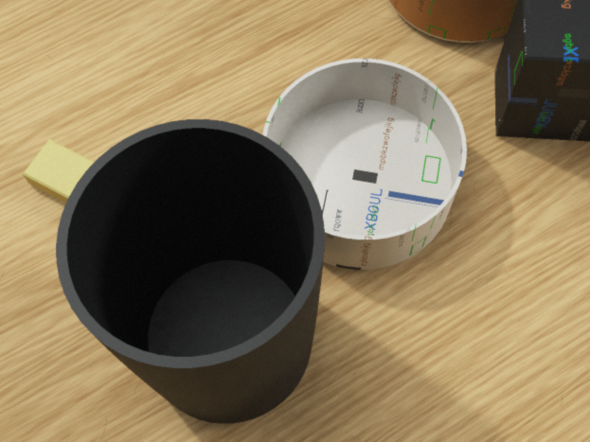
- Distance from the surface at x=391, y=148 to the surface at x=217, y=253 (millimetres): 85
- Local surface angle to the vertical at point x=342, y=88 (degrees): 1
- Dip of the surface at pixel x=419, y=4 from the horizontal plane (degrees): 90
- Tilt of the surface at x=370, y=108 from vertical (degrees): 90
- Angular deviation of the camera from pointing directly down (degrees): 23
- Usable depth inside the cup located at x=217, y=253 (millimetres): 97
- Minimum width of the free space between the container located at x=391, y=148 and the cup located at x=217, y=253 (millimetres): 12
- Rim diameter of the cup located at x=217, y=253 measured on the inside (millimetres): 67
